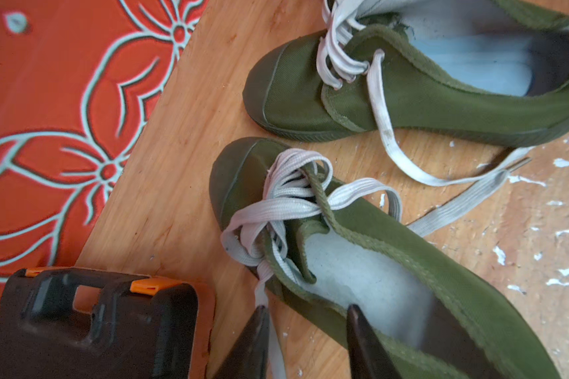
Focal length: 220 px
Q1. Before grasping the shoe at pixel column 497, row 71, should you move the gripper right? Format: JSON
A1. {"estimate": true}

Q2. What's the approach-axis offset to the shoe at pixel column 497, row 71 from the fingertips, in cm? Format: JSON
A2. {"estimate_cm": 11.2}

